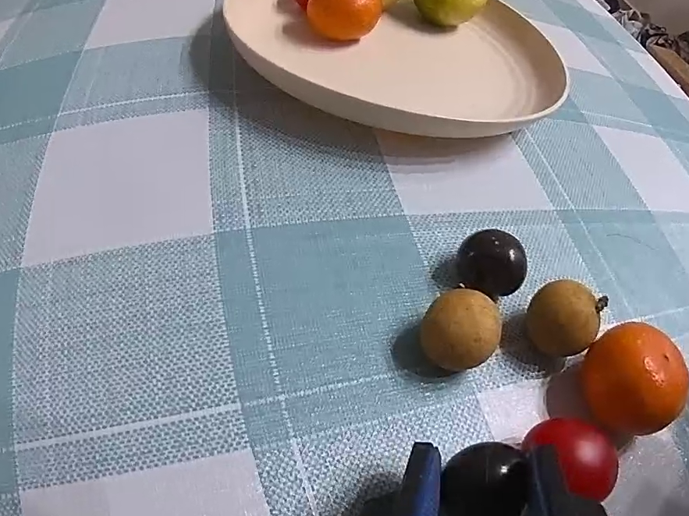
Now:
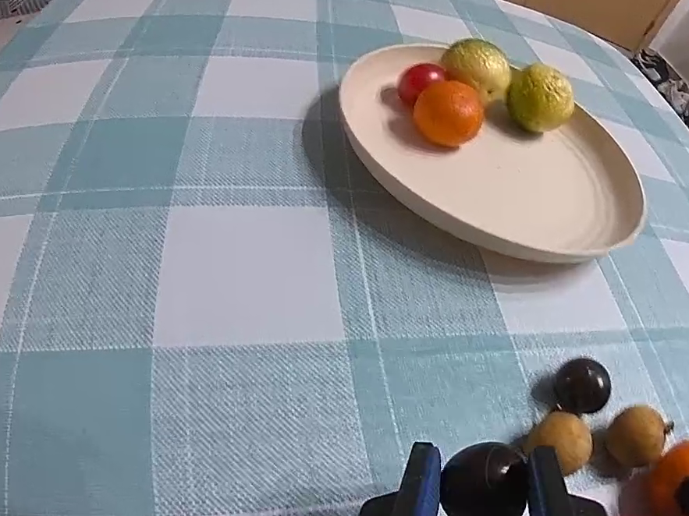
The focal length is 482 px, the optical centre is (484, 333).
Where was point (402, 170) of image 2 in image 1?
[288, 61]
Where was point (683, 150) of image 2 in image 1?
[622, 50]
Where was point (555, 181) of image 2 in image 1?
[468, 68]
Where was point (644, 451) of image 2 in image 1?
[573, 335]
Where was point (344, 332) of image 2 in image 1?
[213, 225]
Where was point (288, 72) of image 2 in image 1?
out of view
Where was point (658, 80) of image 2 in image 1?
[608, 11]
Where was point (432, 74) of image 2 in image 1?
out of view
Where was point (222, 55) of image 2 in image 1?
out of view
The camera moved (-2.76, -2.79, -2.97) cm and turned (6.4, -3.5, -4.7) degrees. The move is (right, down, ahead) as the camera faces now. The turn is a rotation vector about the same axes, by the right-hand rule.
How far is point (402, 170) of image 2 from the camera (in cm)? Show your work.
In image 1: (288, 61)
Lens distortion: too large to triangulate
Estimated depth ≈ 24.2 cm
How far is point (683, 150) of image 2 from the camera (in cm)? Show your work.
In image 1: (622, 50)
Lens distortion: too large to triangulate
Estimated depth ≈ 44.6 cm
